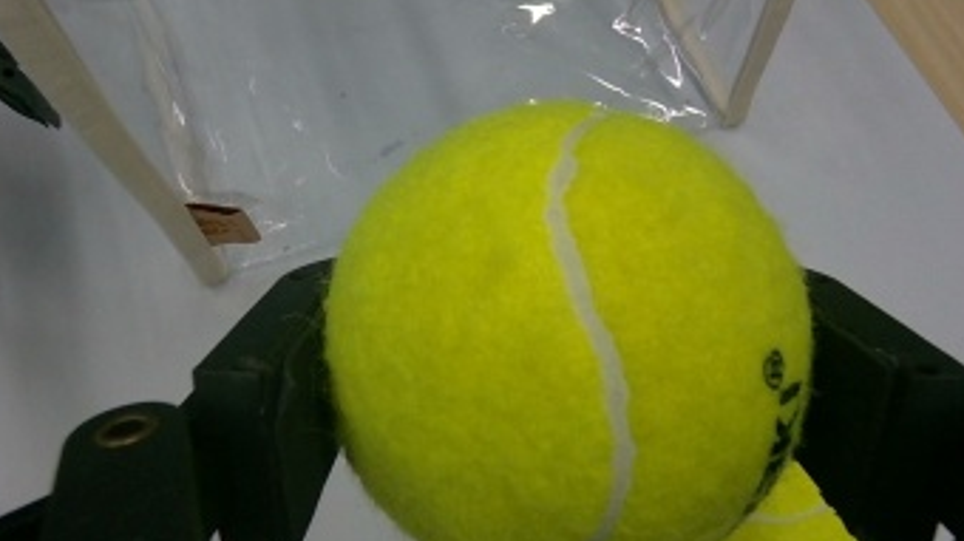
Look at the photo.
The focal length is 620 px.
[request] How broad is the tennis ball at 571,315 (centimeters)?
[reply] 5.7 centimeters
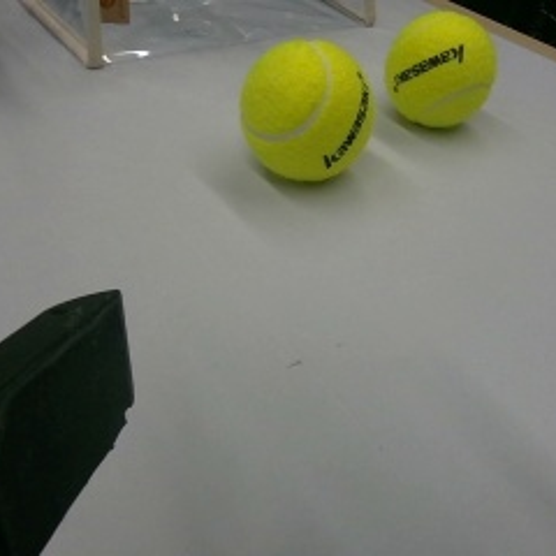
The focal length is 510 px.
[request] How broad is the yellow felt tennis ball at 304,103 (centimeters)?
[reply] 6.1 centimeters
